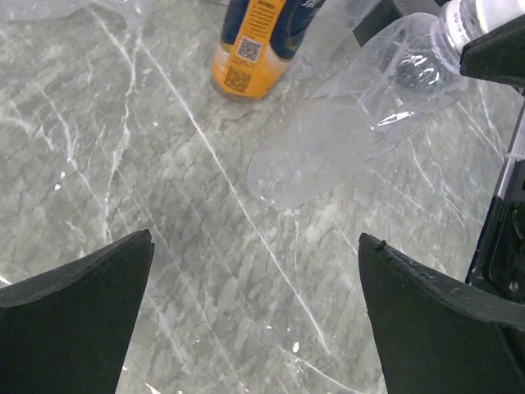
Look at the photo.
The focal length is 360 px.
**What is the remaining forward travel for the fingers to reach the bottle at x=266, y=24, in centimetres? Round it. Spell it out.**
eighteen centimetres

